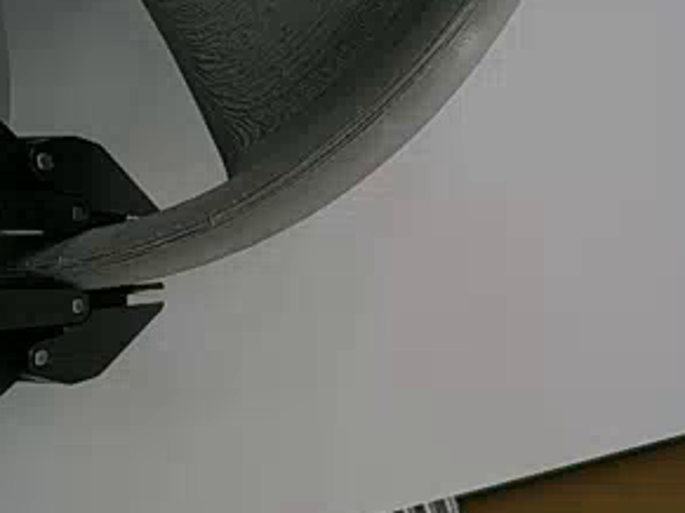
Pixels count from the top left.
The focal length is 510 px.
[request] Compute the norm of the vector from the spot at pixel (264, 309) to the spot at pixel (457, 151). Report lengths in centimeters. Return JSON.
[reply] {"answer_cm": 11.4}
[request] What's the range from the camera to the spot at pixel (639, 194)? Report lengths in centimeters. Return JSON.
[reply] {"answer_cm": 22.6}
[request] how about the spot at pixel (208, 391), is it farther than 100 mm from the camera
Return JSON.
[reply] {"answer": true}
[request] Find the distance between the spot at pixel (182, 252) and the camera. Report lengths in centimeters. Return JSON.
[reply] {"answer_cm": 10.9}
